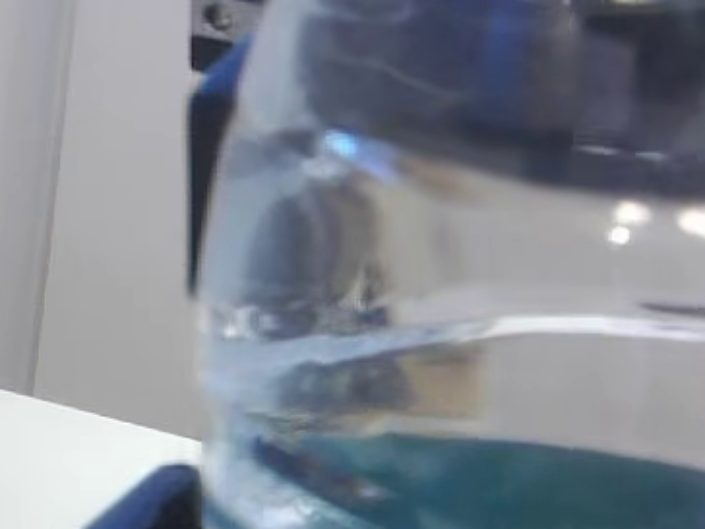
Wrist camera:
Operator: What distance separates the spot at (49, 318) from the camera?
(A) 1.51 m
(B) 2.21 m
(C) 1.04 m
(D) 0.71 m
Robot: (B)
Operator: Which of the two, the spot at (161, 227) or the spot at (190, 524), is further from the camera?
(A) the spot at (161, 227)
(B) the spot at (190, 524)
Robot: (A)
Operator: Give me the range from the camera to the spot at (43, 342).
(A) 2.23 m
(B) 4.51 m
(C) 9.12 m
Robot: (A)
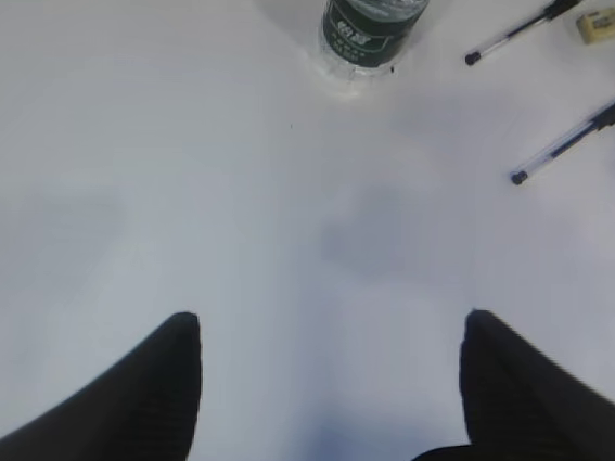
Operator: What distance separates the spot at (273, 365) from the camera?
(A) 0.11 m
(B) 0.35 m
(C) 0.24 m
(D) 0.16 m
Robot: (B)
Operator: Which of the two, the spot at (534, 442) or the spot at (290, 125), is further from the camera?
(A) the spot at (290, 125)
(B) the spot at (534, 442)
Robot: (A)
Operator: Give me the range from the camera to the spot at (104, 307).
(A) 0.07 m
(B) 0.20 m
(C) 0.34 m
(D) 0.12 m
Robot: (C)
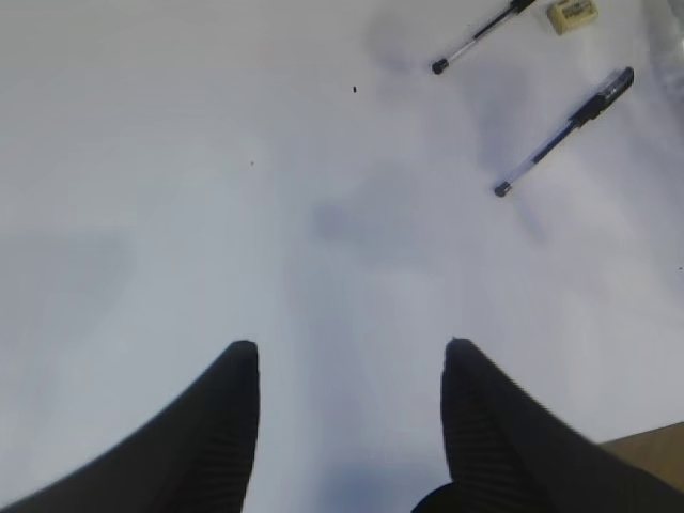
Operator: What distance separates the spot at (491, 468) from the camera?
(A) 0.06 m
(B) 0.09 m
Robot: (B)
Operator: Which of the two, the spot at (96, 336) or the spot at (451, 153), is further from the camera?
(A) the spot at (96, 336)
(B) the spot at (451, 153)
Robot: (B)
Operator: Give me the range from the camera to the spot at (512, 414).
(A) 0.09 m
(B) 0.04 m
Robot: (A)
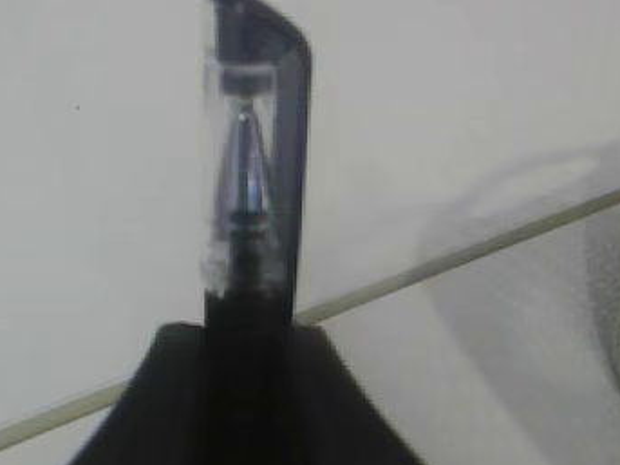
Operator: What distance separates the spot at (13, 245) from the camera?
(A) 0.34 m
(B) 0.17 m
Robot: (A)
Operator: Which of the two, the spot at (18, 275) or the spot at (584, 33), is further from the camera?
(A) the spot at (18, 275)
(B) the spot at (584, 33)
Robot: (B)
Operator: Give me the range from the camera to the spot at (33, 342).
(A) 0.31 m
(B) 0.20 m
Robot: (A)
